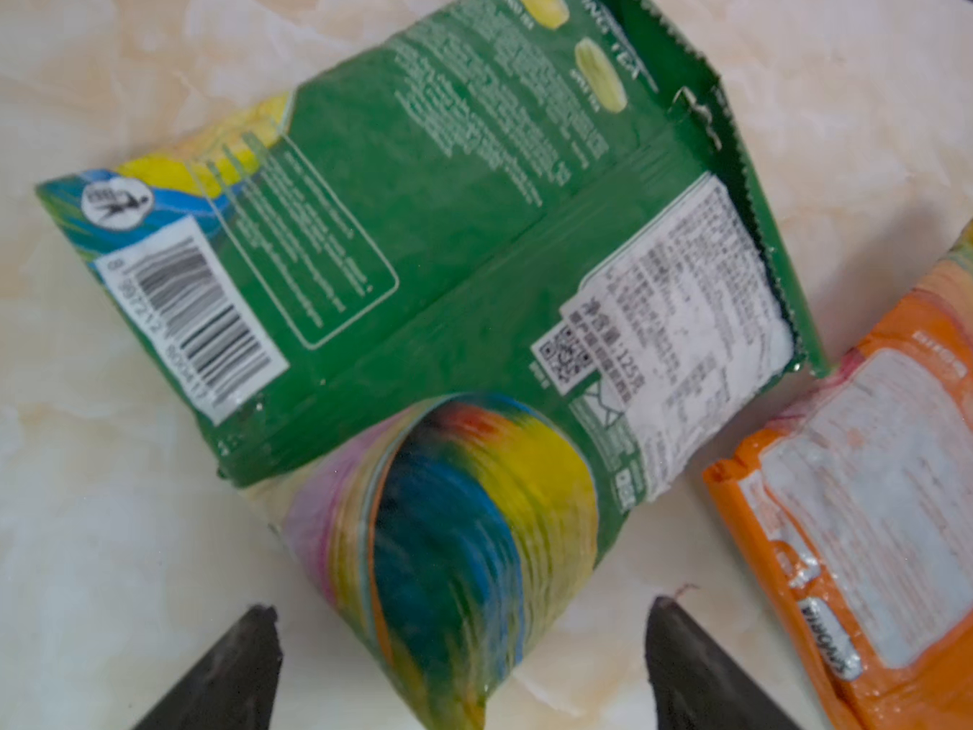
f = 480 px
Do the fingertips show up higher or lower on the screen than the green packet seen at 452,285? Lower.
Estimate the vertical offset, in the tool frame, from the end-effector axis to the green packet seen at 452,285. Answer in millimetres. Up: 56 millimetres.
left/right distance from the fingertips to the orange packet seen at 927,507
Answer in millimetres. Right: 122 millimetres.
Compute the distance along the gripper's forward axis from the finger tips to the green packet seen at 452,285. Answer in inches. ~1.2 inches.
